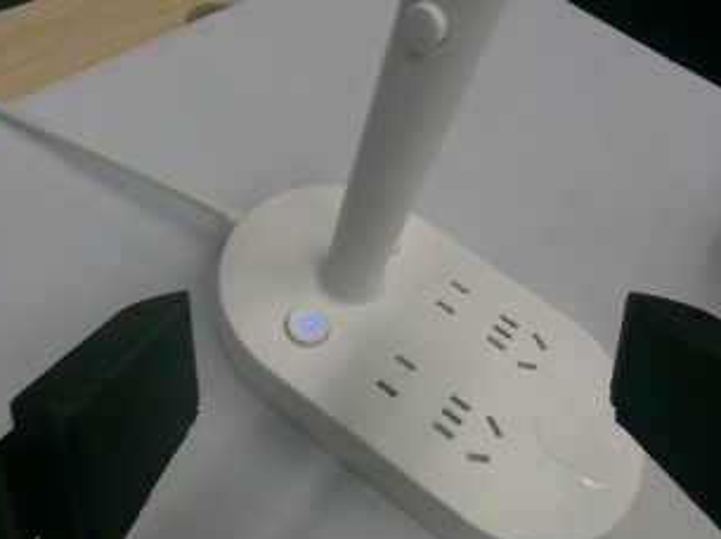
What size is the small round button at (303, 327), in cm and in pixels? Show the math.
Real size ~ 1.5 cm
Edge pixels: (287, 327), (329, 327)
Apparent size = 329 - 287 = 42 px
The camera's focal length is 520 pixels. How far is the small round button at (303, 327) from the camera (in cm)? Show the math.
Depth = focal length * real size / apparent size = 520 * 1.5 / 42 = 18.6 cm
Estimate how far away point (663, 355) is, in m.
0.085
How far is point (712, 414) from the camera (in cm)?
7.6
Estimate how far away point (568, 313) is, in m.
0.258
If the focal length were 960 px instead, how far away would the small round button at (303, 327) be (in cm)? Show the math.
Depth = focal length * real size / apparent size = 960 * 1.5 / 42 = 34.3 cm
